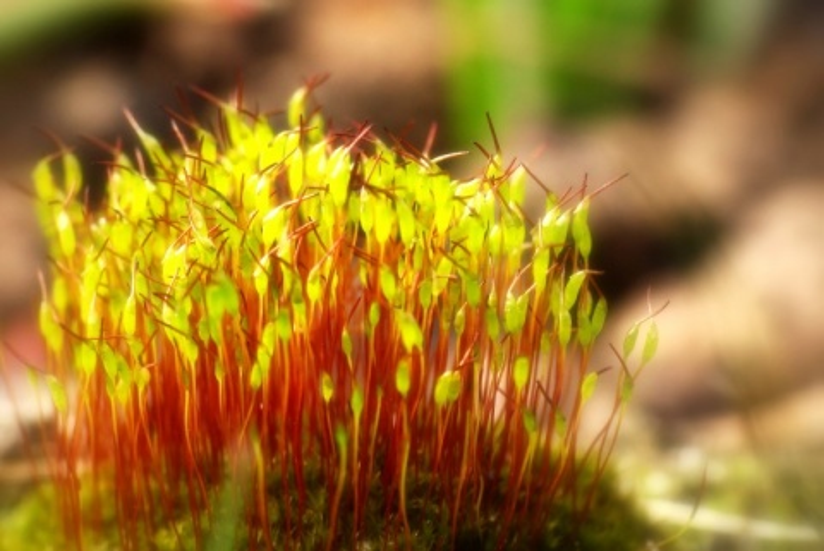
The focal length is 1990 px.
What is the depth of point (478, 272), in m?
0.127
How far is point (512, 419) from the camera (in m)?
0.134
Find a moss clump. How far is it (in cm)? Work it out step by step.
Pixel: (318, 342)
Edges: (45, 306), (627, 378)
Apparent size = sqrt((627 - 45)^2 + (378 - 306)^2) = 586 px
True size: about 3.8 cm
Distance from the camera = focal length * true size / apparent size = 1990 * 3.8 / 586 = 12.9 cm
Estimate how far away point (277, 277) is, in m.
0.126
